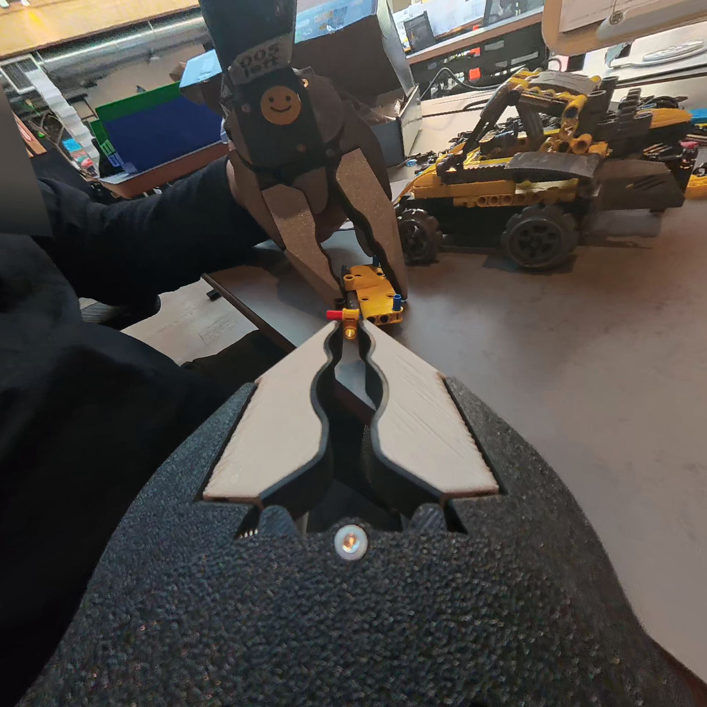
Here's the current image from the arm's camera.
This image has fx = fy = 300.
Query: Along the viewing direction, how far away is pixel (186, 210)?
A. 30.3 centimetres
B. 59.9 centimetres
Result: A
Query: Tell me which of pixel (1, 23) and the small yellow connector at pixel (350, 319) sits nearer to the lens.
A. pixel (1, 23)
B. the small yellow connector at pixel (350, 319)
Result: B
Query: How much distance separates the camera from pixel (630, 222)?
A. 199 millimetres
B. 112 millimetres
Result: A
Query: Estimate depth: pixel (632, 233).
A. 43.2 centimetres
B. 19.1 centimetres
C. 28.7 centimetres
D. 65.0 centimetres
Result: B
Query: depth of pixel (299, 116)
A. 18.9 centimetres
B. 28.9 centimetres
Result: A
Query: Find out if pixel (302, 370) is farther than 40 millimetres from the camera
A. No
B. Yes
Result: B
